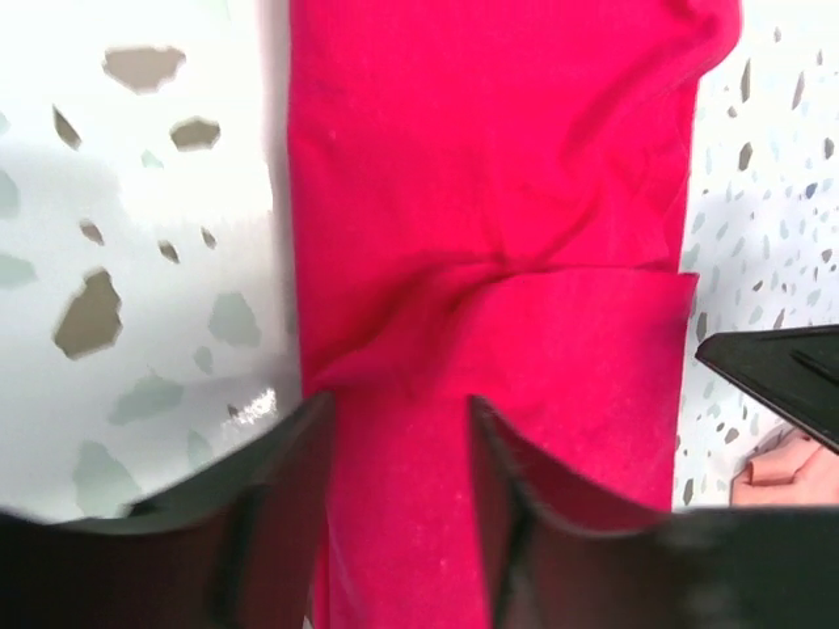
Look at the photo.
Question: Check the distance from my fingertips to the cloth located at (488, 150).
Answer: 108 millimetres away.

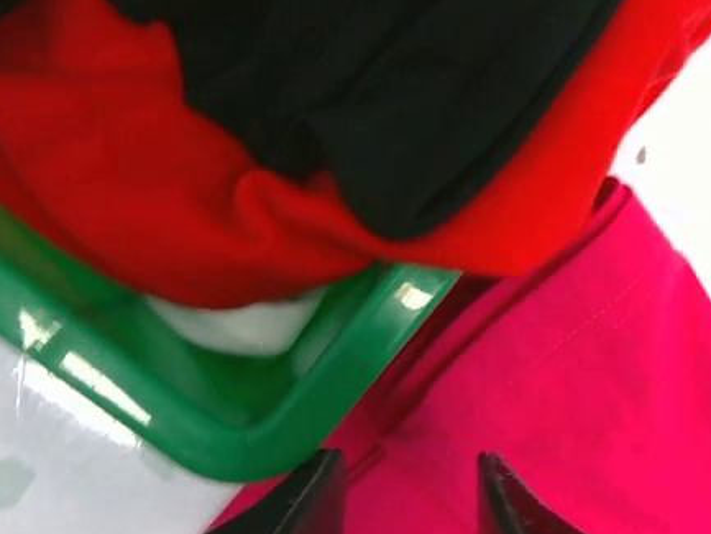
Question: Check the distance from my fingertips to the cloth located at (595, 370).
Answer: 68 millimetres away.

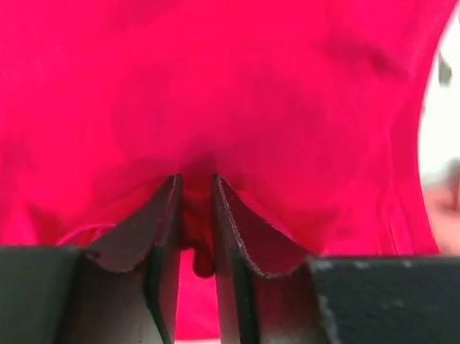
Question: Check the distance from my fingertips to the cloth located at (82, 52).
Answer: 65 millimetres away.

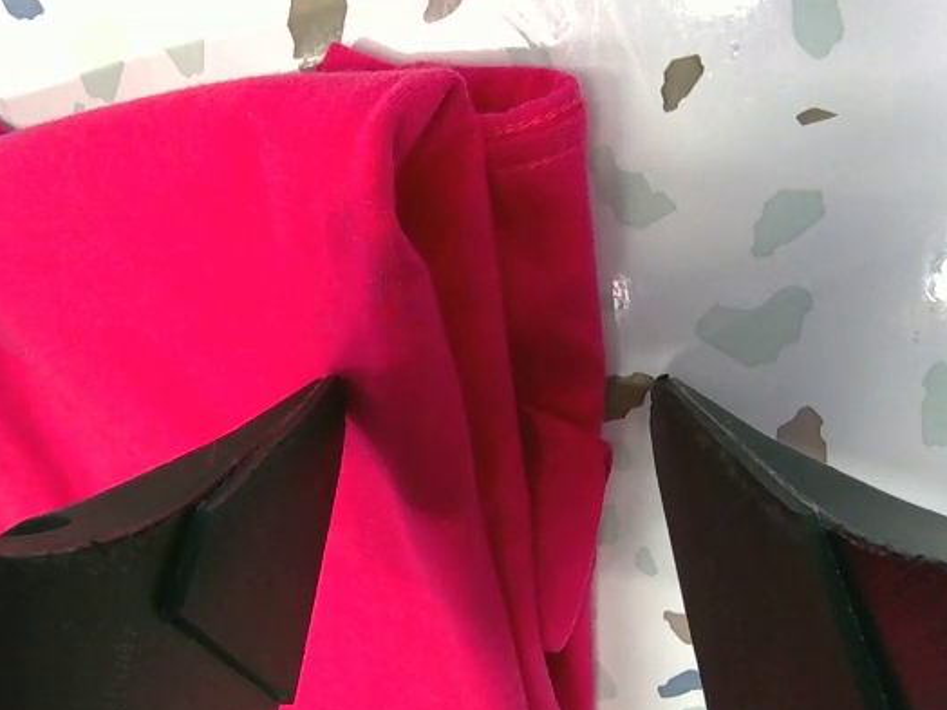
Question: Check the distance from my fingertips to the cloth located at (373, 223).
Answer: 49 millimetres away.

